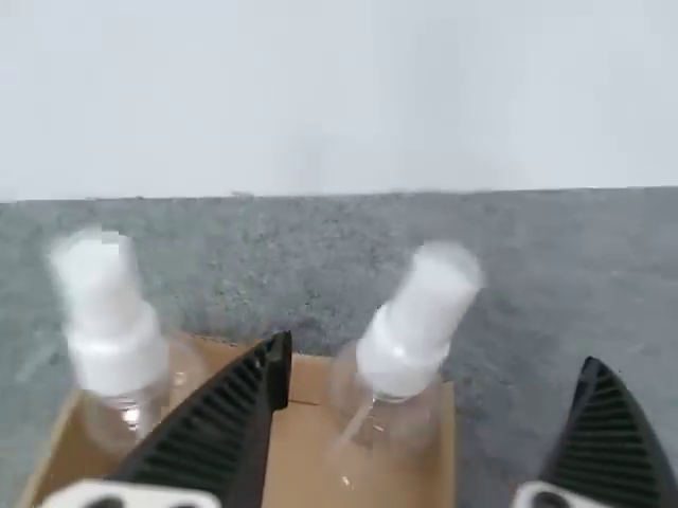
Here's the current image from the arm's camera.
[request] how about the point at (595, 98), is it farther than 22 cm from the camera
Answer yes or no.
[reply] Yes.
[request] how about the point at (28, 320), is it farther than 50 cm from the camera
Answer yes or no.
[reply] No.
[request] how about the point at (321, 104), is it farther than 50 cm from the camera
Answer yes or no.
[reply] No.
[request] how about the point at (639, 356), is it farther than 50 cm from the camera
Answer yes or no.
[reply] No.
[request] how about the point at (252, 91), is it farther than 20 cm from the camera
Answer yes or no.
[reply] Yes.
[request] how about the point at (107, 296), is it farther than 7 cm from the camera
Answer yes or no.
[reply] Yes.
